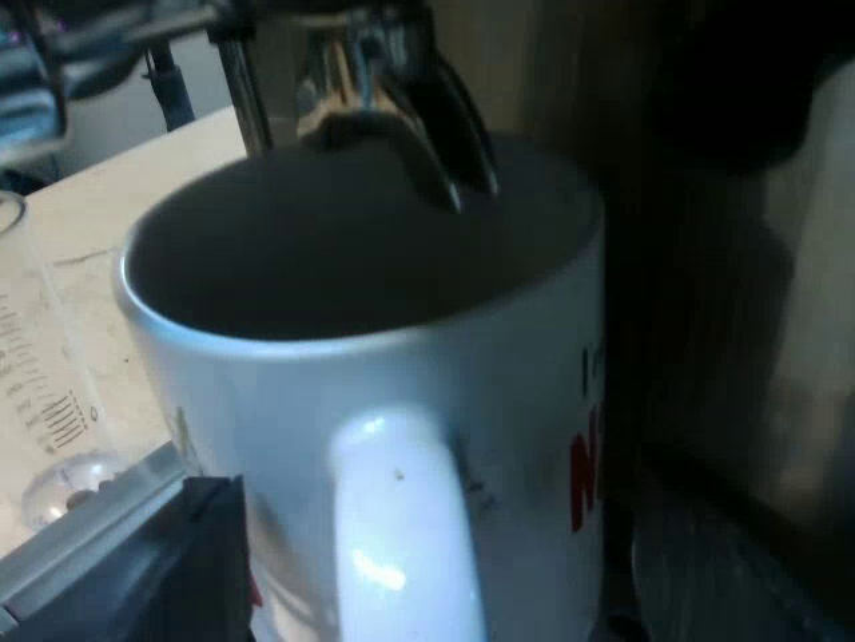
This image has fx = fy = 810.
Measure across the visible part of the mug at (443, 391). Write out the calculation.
Physical size ~ 7.3 cm
Edges: (158, 391), (601, 391)
Size in the image = 601 - 158 = 443 px
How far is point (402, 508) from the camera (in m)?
0.101
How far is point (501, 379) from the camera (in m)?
0.117
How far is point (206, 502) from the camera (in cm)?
9.8
